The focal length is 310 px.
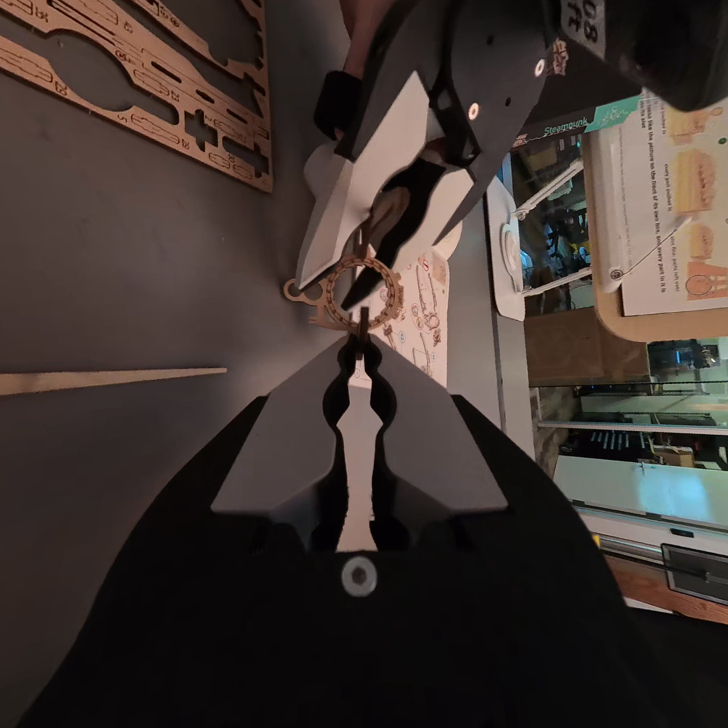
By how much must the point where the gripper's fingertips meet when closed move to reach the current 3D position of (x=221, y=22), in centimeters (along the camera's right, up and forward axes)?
(-7.0, 15.9, 0.1)

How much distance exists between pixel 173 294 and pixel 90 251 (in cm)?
2.9

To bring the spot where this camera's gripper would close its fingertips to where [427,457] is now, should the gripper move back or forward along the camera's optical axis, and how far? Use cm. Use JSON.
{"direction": "back", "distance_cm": 7.8}

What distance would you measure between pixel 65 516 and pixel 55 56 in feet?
0.52

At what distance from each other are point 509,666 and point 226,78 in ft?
0.77

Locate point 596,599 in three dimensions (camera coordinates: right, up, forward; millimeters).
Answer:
(39, -39, 51)

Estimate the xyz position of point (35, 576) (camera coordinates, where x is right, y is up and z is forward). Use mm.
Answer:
(-101, -66, 94)

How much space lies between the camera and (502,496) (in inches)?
2.63

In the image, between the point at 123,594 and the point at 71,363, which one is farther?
the point at 71,363

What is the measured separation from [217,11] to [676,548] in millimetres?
2743

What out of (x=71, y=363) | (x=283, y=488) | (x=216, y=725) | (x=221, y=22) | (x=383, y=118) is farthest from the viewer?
(x=221, y=22)

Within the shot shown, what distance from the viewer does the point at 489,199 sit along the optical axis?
0.46 metres

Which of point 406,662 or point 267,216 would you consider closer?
point 406,662

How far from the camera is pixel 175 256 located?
0.13 m

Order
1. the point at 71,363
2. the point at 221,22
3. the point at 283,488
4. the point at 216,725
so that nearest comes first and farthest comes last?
the point at 216,725
the point at 283,488
the point at 71,363
the point at 221,22

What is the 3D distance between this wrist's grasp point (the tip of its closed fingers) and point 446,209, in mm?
92

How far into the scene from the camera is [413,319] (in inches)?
10.78

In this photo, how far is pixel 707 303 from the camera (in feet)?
1.09

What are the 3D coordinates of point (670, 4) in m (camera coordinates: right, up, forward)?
(0.087, 0.102, 0.087)

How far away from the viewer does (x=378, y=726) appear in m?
0.04

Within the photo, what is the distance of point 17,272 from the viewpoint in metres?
0.10

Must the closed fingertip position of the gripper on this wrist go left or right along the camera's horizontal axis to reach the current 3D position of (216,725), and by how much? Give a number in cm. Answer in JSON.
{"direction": "left", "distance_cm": 1.6}

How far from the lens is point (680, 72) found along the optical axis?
9.5 centimetres

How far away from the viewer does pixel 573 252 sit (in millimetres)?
4904

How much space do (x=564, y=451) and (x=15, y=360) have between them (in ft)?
18.12

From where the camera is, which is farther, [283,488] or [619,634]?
[283,488]

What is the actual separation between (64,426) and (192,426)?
0.04 metres
